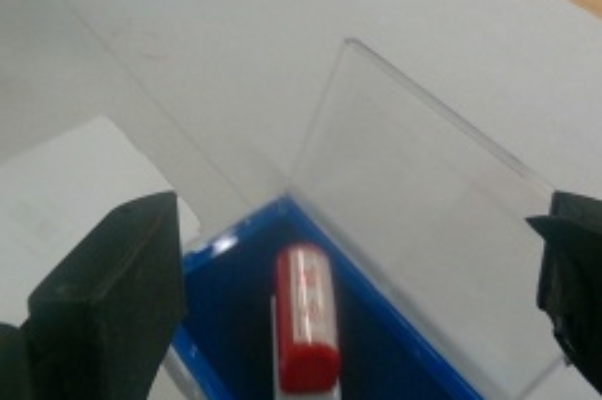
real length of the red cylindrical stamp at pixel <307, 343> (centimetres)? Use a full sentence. The actual length of the red cylindrical stamp at pixel <307, 343> is close to 5.0 cm.
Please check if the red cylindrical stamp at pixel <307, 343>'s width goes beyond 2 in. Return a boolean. false
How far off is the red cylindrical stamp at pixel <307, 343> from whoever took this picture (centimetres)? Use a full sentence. The red cylindrical stamp at pixel <307, 343> lies at roughly 16.9 cm from the camera.
